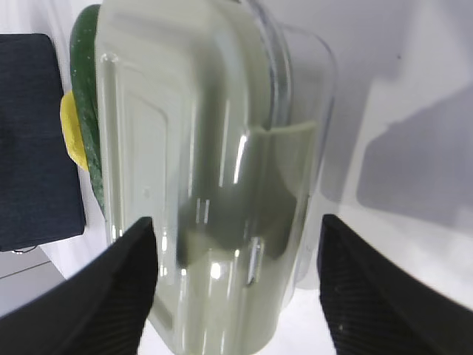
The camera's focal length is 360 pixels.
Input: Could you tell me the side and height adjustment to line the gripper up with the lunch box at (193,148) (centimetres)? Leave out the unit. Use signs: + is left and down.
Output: (+1.1, -3.6)
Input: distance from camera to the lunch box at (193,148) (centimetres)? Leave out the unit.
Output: 10.1
